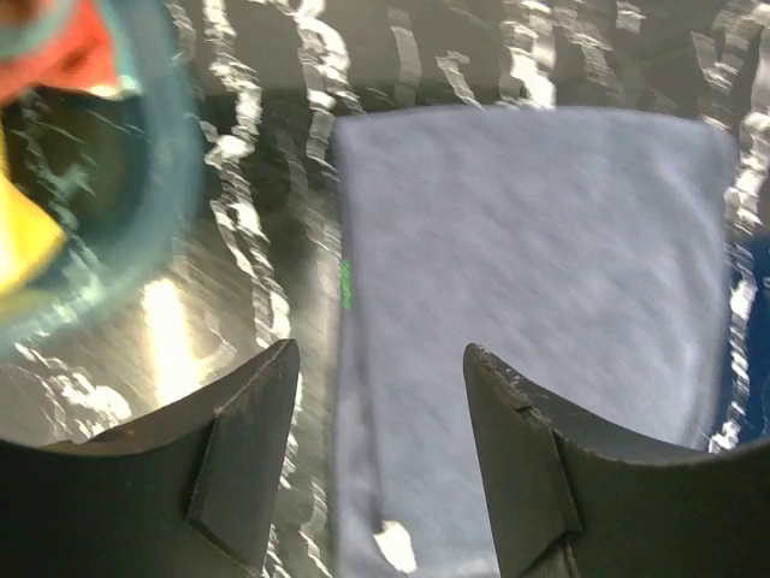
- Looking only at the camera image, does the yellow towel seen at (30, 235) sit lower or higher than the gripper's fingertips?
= Higher
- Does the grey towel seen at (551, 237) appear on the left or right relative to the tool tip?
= right
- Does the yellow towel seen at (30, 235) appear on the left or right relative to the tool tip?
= left
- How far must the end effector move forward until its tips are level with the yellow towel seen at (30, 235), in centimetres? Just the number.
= 6.2
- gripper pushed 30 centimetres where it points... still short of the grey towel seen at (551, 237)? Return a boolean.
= False
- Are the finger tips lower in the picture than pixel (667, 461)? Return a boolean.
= False
